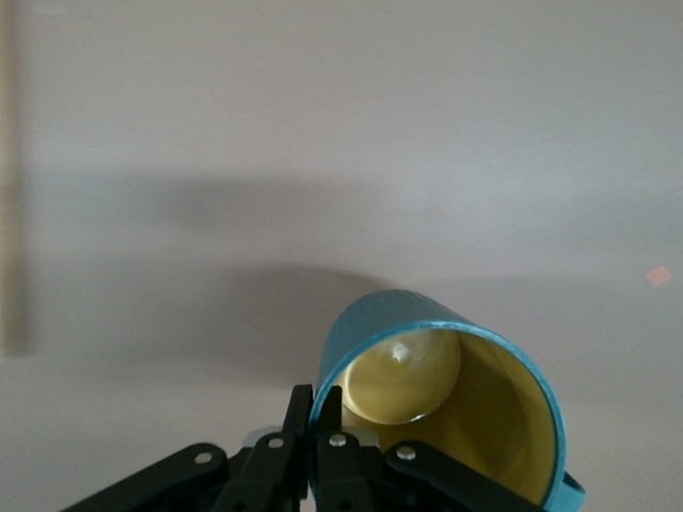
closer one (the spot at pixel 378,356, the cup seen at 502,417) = The cup seen at 502,417.
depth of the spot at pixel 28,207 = 257 millimetres.
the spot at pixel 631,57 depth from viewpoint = 243 millimetres.
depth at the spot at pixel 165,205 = 257 millimetres.
